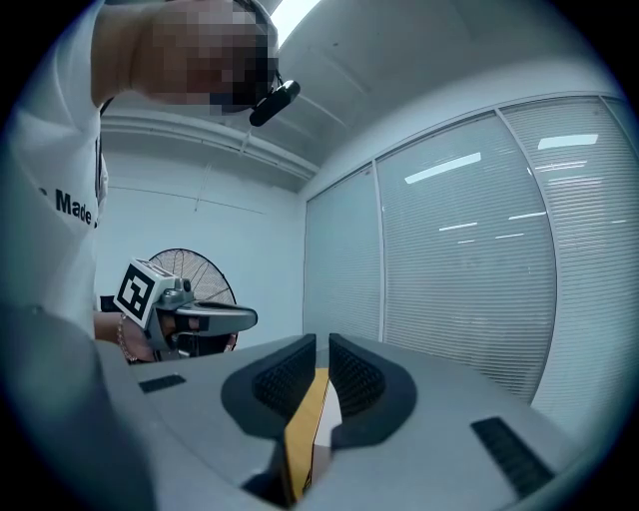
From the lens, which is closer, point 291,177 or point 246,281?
point 246,281

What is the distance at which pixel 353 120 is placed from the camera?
1533mm

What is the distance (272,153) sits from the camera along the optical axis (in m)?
1.663

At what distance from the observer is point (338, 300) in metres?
1.445

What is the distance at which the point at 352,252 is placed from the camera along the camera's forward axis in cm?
138.1

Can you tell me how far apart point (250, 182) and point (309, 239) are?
1.197 metres

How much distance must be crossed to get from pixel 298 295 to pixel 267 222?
111.2cm

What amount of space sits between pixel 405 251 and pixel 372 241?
0.301m

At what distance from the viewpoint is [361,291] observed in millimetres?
1252

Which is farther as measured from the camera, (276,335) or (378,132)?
(276,335)

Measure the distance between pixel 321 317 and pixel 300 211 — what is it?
1541mm

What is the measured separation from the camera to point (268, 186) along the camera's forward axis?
208.4 centimetres

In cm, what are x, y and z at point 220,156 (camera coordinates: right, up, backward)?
(-143.1, 140.8, -168.6)

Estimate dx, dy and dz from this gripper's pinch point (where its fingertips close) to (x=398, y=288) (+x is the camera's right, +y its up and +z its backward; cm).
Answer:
(56.3, -18.9, -88.9)

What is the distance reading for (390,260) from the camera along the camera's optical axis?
42.29 inches

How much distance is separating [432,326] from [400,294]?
30.3cm

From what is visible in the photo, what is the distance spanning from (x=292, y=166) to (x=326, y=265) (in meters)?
1.436

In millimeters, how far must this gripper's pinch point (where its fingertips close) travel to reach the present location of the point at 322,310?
1596

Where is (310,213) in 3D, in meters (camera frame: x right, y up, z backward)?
(-0.150, 0.581, -2.039)

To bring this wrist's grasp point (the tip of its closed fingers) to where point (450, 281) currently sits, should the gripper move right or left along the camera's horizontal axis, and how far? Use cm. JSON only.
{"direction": "right", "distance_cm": 78.6}

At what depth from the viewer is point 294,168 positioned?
6.245 feet

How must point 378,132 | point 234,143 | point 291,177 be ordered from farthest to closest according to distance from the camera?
1. point 291,177
2. point 234,143
3. point 378,132

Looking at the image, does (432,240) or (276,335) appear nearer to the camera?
(432,240)

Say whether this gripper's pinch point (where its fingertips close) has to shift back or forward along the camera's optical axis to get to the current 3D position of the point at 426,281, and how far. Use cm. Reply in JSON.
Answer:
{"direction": "forward", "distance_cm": 74.6}

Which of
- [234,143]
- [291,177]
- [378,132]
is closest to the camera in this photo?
[378,132]

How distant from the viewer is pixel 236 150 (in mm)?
1492

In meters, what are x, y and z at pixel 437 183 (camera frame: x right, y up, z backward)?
(0.805, 0.496, -0.830)
